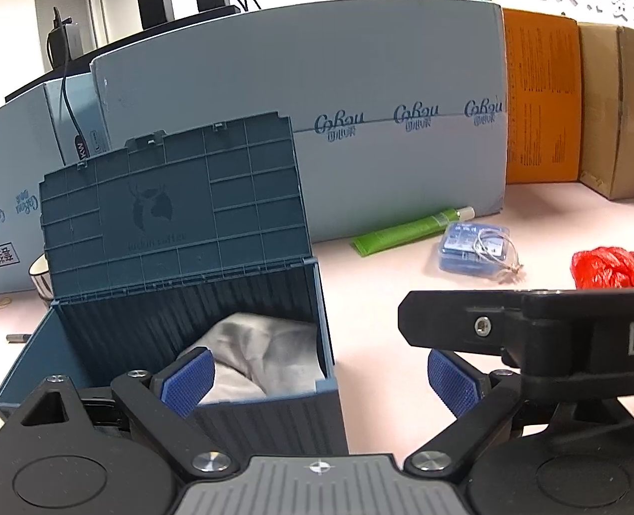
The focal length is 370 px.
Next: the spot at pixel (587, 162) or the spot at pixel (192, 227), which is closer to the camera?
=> The spot at pixel (192, 227) is closer.
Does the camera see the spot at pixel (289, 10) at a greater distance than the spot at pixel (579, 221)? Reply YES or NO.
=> NO
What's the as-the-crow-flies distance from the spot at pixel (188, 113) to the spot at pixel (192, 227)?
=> Straight line: 18.6 cm.
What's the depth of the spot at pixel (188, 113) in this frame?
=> Roughly 35.4 cm from the viewpoint.
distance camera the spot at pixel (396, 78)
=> 35.5 cm from the camera.
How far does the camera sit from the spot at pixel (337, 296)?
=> Close to 35.0 cm.
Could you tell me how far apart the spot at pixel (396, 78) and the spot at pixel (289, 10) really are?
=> ~13.3 cm
